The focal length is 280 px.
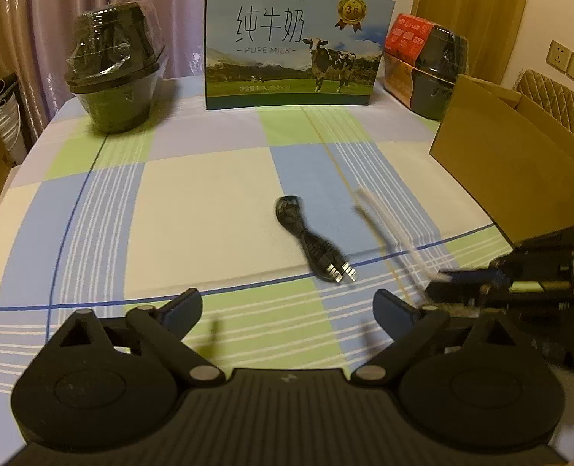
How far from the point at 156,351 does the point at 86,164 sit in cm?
30.7

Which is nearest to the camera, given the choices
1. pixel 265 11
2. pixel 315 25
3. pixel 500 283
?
pixel 500 283

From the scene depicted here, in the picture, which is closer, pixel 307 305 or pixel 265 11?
pixel 307 305

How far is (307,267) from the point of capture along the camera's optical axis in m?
0.22

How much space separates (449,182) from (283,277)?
0.26 metres

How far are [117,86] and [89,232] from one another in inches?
6.82

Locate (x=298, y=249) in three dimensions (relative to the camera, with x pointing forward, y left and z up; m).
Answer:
(0.229, -0.009, -0.013)

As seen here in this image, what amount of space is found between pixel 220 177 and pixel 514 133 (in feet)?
1.05

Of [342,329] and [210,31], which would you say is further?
[210,31]

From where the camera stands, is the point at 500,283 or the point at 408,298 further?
the point at 408,298

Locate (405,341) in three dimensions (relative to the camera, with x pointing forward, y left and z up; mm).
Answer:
(74, -35, -32)

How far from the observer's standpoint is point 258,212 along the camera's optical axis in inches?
9.87

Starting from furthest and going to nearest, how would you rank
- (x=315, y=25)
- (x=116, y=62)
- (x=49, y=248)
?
(x=315, y=25)
(x=116, y=62)
(x=49, y=248)

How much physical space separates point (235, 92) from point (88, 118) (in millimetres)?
243

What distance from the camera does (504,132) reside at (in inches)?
9.09

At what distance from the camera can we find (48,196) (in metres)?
0.23

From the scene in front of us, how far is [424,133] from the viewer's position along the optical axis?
1.318 ft

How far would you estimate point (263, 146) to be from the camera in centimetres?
31.9

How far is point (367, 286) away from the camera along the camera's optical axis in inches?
8.34

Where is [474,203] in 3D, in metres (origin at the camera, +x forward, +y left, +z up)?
(0.298, -0.235, 0.035)

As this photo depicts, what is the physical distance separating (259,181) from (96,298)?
0.608 feet

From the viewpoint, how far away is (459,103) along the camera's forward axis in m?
0.28

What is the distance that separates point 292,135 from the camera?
342mm
